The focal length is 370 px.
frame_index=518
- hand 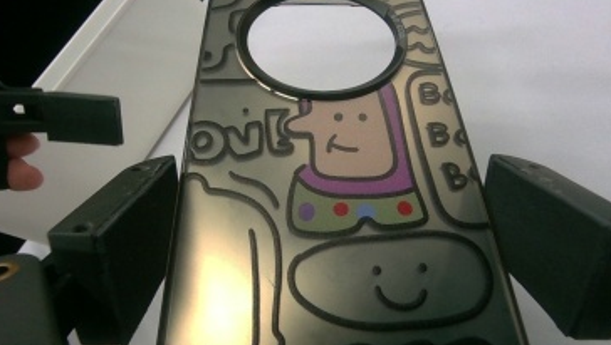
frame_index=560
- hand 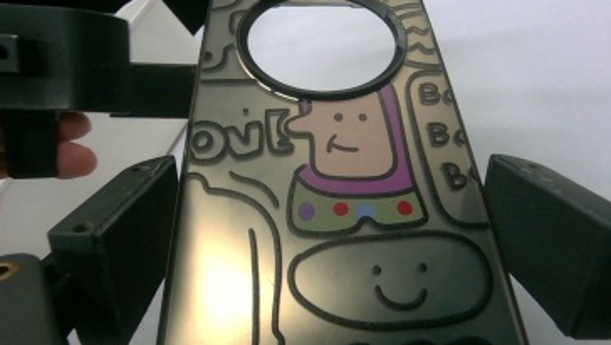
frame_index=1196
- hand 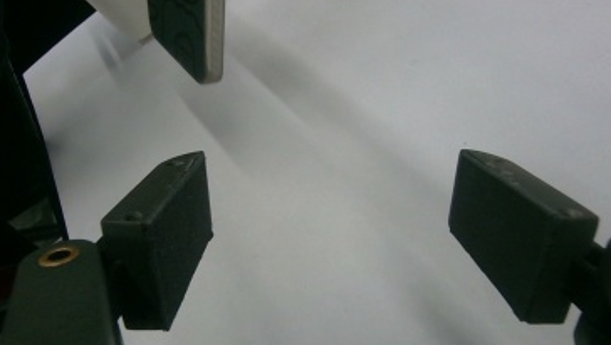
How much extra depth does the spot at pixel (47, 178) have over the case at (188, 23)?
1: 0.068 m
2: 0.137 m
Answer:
2
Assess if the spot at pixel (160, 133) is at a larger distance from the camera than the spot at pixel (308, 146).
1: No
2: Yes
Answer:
2
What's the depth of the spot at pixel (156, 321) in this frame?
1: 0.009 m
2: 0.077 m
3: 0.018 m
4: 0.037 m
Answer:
2
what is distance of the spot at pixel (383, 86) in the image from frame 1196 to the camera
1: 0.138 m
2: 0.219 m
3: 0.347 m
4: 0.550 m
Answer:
2
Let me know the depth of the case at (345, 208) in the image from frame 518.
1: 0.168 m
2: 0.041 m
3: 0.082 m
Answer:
3
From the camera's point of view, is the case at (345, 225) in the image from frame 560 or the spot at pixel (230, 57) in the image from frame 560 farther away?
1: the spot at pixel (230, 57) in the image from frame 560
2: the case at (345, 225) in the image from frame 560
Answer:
1
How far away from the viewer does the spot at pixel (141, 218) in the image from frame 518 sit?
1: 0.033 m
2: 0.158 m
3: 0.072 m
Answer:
3
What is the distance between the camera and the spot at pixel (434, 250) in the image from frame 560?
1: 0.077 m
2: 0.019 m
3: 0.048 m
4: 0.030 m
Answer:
1
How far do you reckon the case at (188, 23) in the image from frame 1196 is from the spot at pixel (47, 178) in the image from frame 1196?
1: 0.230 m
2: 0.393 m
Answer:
1
